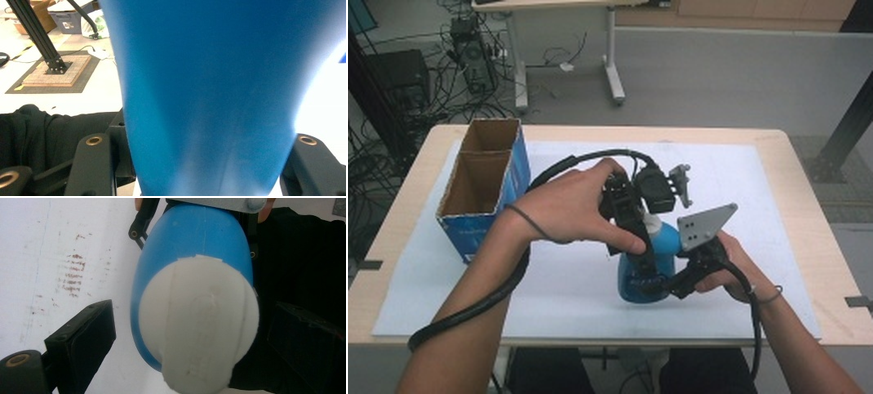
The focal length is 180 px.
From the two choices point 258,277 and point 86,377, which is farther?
point 258,277

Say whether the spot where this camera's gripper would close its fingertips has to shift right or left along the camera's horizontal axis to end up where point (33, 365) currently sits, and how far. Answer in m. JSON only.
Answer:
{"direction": "left", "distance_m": 0.054}

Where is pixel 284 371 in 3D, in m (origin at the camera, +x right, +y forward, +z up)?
(0.245, 0.388, -0.166)

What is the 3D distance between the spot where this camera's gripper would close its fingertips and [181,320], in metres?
0.04

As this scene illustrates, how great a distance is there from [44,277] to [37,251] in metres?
0.05

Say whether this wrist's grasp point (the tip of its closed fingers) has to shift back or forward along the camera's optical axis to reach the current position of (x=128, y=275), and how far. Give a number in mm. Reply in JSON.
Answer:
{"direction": "forward", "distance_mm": 191}

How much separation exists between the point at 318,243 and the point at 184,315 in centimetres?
41.0

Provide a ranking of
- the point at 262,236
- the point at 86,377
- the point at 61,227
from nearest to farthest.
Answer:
the point at 86,377 → the point at 61,227 → the point at 262,236

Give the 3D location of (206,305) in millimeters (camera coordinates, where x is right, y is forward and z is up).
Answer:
(14, 74, -4)

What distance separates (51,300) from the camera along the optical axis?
306 mm

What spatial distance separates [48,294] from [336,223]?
0.56 meters

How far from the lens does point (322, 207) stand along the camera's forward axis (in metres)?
0.81

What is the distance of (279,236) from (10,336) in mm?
539

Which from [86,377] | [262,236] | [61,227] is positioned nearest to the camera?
[86,377]

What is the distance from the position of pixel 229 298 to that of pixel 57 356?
68 millimetres

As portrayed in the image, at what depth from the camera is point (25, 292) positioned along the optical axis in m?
0.30

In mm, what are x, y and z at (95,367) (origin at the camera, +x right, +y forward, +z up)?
(-35, 80, -32)

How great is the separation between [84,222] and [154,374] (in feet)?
0.95

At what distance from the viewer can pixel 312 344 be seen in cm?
7.3

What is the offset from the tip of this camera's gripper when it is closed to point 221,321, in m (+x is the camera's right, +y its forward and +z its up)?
(0.011, -0.040, -0.003)

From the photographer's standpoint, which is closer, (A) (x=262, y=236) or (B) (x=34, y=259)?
(B) (x=34, y=259)

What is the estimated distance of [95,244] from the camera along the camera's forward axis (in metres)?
0.30

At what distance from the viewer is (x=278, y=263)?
0.36 metres

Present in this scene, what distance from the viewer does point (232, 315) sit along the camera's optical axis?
0.244ft

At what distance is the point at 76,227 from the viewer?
0.30 meters

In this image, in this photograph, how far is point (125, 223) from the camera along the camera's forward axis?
29.8cm
